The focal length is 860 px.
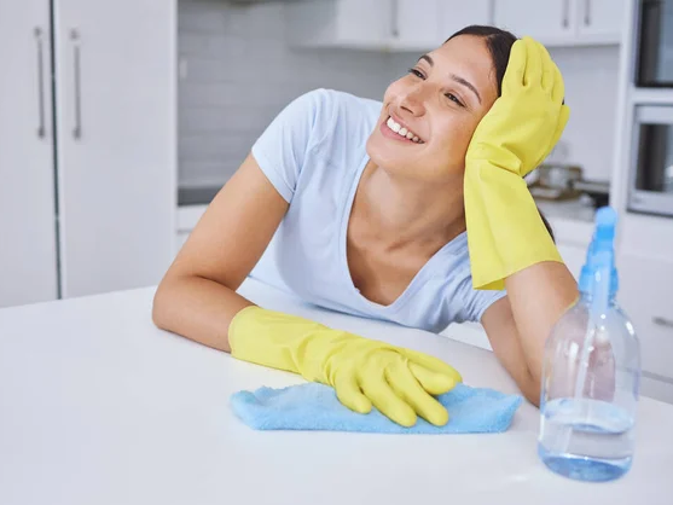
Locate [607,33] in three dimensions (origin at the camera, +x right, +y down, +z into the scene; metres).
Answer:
(0.95, -0.77, 3.02)

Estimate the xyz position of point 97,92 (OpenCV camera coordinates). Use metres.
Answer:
(-0.80, -0.54, 2.86)

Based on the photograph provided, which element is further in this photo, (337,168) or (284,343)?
(337,168)

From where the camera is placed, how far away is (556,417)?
2.89 feet

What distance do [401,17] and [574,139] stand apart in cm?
91

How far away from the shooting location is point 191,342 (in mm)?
1253

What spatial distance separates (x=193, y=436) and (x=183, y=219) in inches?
91.1

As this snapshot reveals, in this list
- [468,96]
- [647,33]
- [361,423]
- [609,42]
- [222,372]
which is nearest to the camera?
[361,423]

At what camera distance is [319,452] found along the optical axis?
88cm

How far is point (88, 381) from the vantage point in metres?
1.06

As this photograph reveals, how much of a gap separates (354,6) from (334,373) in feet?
9.13

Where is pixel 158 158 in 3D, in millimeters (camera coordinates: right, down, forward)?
(-635, -335, 3056)

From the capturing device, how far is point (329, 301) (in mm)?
1484

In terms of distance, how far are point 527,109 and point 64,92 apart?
1956 mm

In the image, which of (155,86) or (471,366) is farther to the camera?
(155,86)

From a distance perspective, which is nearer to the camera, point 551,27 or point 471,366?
point 471,366

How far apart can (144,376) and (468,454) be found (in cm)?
43

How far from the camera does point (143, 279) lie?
3096 mm

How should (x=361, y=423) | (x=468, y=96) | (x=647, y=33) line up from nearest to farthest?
(x=361, y=423)
(x=468, y=96)
(x=647, y=33)

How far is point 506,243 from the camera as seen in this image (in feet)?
3.76

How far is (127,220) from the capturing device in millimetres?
3016

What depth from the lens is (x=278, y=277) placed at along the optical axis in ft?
5.35

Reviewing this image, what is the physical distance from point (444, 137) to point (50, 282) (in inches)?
77.5
